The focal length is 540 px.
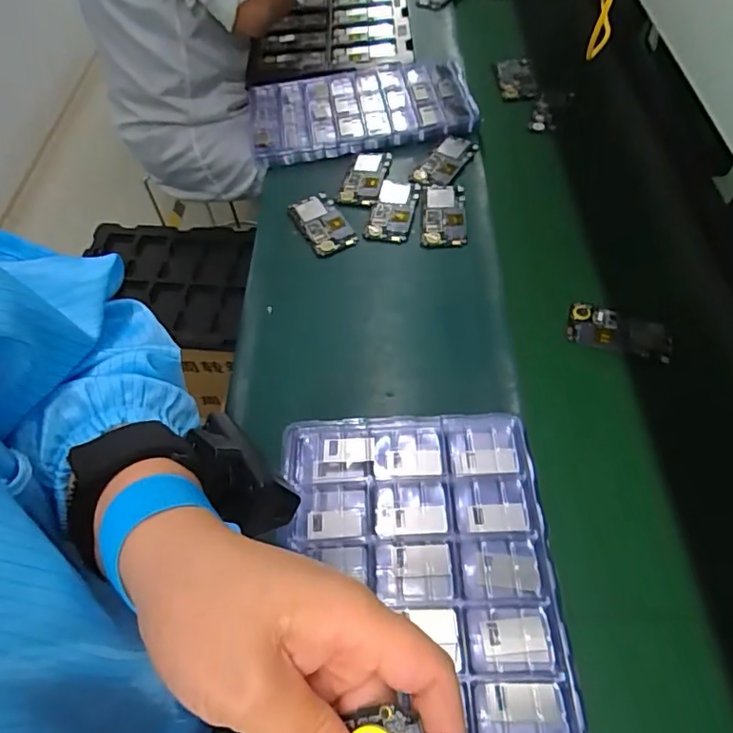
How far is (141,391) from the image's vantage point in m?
0.257

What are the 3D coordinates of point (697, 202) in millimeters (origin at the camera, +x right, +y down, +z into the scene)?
(425, -211, 697)

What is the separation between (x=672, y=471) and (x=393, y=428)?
35.0 cm

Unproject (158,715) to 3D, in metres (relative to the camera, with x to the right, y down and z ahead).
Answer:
(-0.106, 0.178, 0.275)

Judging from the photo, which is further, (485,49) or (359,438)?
(485,49)

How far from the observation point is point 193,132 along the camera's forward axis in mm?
993

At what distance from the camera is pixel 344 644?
0.177m

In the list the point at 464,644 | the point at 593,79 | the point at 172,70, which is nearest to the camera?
the point at 464,644

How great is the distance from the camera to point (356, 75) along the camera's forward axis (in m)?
0.850

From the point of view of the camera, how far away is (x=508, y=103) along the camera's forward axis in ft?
2.733

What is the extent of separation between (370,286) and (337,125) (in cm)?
28.9

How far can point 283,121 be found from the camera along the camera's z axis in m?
0.826

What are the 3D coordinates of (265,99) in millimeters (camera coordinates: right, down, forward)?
(-160, -423, 848)

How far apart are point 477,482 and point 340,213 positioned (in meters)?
0.468

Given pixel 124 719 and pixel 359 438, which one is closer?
pixel 124 719

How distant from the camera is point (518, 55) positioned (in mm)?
854

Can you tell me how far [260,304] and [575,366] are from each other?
0.398 m

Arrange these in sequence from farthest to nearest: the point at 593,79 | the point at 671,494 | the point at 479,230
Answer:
the point at 593,79 > the point at 479,230 > the point at 671,494

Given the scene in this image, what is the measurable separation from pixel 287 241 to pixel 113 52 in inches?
18.34

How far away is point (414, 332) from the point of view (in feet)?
2.180

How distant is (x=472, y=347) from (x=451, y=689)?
0.498 meters

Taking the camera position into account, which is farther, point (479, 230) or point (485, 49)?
point (485, 49)

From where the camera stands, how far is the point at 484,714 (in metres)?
0.356
